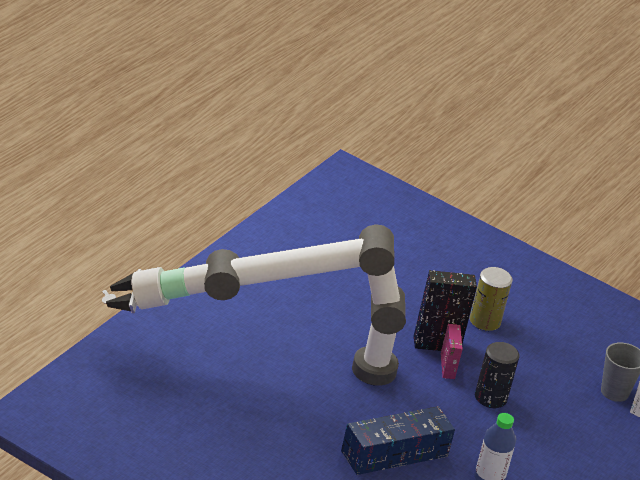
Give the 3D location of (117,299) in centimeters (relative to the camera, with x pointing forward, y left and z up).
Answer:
(441.4, 38.8, -11.4)

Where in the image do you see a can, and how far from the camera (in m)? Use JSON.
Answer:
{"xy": [490, 299], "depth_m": 4.670}

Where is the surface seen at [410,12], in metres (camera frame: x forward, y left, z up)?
(7.457, -0.293, 0.737)

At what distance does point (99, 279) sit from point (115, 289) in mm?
1611

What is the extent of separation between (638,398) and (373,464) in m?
0.597

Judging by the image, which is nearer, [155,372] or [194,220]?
[155,372]

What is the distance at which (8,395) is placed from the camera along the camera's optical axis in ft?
14.192

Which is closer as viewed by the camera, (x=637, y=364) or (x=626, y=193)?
(x=637, y=364)

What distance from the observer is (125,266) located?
20.125ft

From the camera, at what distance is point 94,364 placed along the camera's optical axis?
4.438m

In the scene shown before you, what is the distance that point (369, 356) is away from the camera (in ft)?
14.795

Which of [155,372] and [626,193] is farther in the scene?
[626,193]

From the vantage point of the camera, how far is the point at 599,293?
4.892 m

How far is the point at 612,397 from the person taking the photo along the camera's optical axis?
4.601 metres

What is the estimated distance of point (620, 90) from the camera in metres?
7.277

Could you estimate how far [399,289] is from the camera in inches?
176.03

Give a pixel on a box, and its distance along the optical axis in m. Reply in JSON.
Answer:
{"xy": [451, 351], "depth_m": 4.536}

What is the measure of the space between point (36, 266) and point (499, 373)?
1952mm

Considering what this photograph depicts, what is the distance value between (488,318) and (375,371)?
0.320 meters
